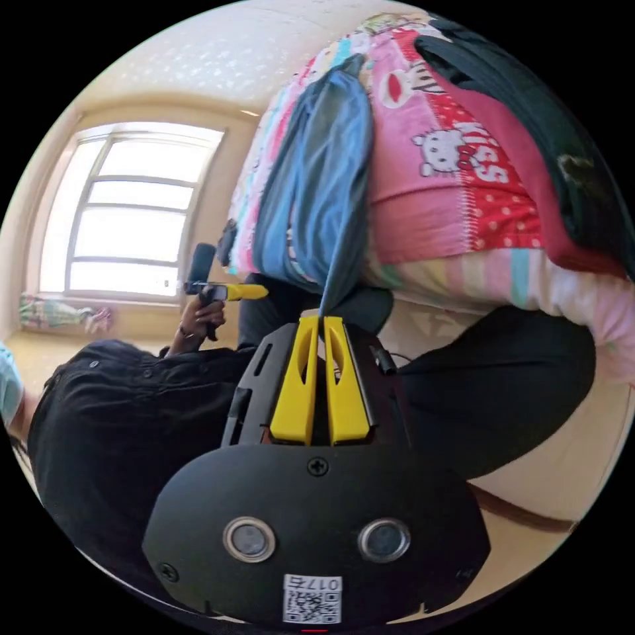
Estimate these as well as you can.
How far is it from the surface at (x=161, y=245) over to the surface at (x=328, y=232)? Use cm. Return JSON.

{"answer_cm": 187.7}

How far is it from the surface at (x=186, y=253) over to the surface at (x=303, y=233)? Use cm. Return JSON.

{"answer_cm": 158.3}

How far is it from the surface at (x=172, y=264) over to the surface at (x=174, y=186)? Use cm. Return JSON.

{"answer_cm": 79.9}

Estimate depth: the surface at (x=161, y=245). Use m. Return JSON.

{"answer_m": 1.261}

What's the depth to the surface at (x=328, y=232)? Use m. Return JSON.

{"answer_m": 0.257}

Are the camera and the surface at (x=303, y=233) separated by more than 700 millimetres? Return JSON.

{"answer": false}

